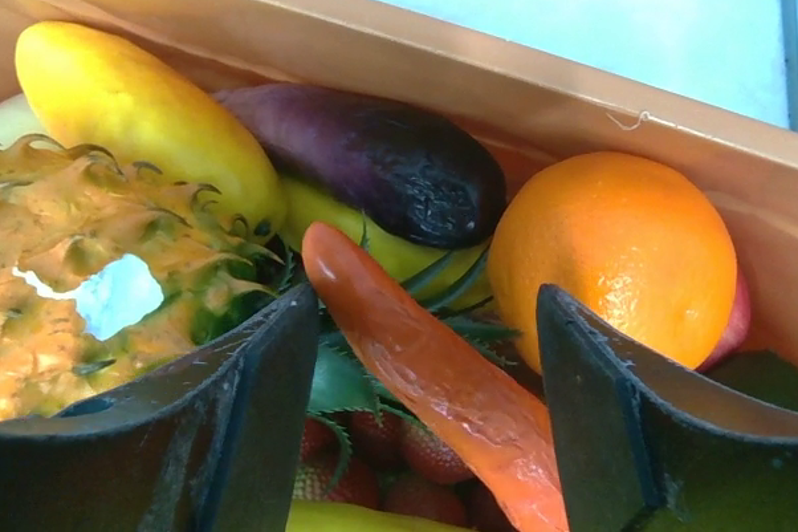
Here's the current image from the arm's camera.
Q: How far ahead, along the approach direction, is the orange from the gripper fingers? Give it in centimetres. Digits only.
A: 1.3
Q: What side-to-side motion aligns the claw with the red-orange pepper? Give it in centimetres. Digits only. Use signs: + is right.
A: 0.3
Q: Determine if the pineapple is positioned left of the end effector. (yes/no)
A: yes
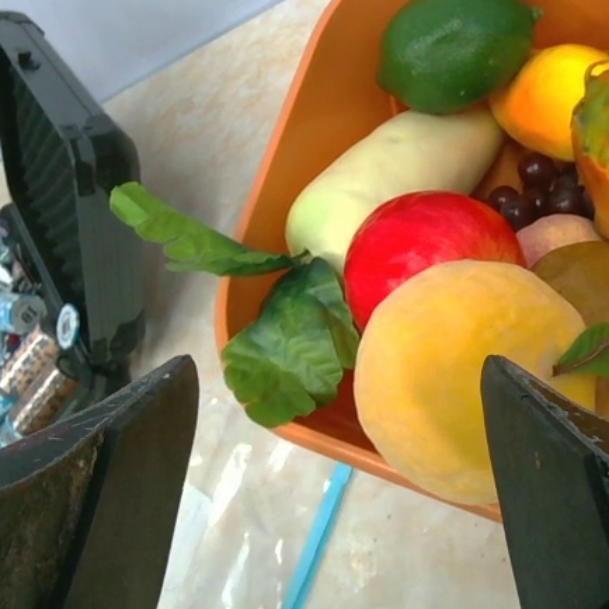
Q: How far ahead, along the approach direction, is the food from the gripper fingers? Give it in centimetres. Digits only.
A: 8.7
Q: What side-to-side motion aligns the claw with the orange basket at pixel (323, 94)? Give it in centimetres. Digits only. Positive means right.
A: -1.3
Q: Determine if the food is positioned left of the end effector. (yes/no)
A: no
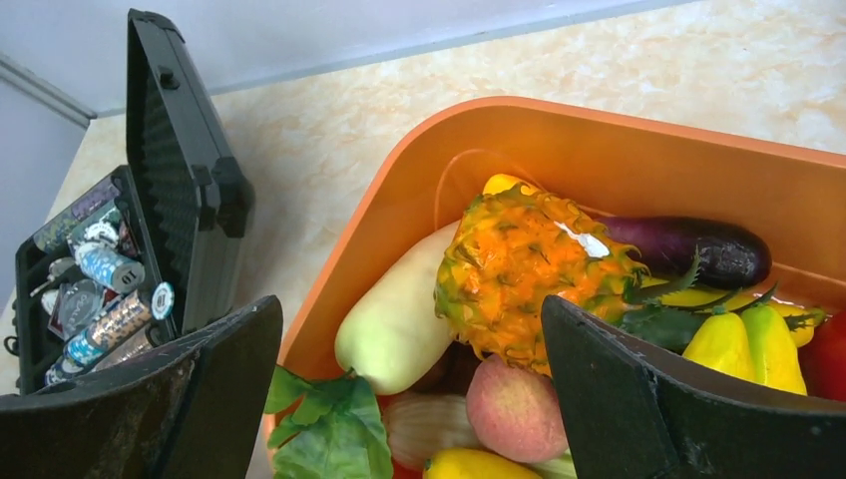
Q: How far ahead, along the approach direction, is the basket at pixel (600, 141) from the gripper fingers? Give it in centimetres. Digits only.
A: 14.0
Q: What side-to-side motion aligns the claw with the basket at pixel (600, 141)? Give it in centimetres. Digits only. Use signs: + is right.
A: 11.5
